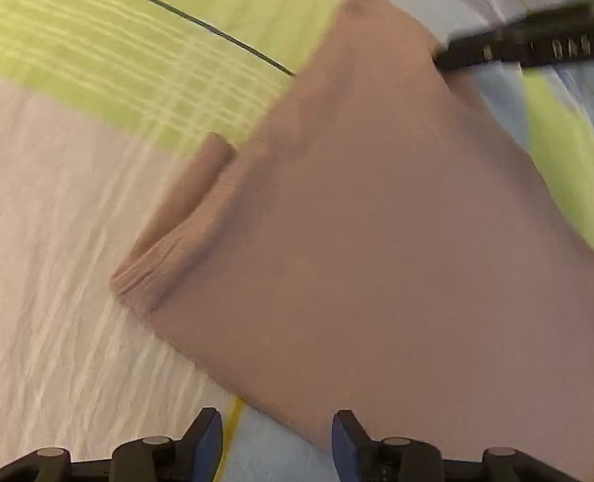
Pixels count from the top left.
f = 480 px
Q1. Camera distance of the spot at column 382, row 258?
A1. ~8.8 inches

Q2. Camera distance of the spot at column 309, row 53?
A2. ~9.5 inches

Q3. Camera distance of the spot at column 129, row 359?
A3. ~5.9 inches

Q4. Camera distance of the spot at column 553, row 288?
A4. ~12.0 inches

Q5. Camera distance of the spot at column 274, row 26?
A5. ~9.2 inches

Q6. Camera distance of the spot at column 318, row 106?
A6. ~9.1 inches

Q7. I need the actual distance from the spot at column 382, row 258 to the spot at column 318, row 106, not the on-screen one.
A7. ~3.2 inches

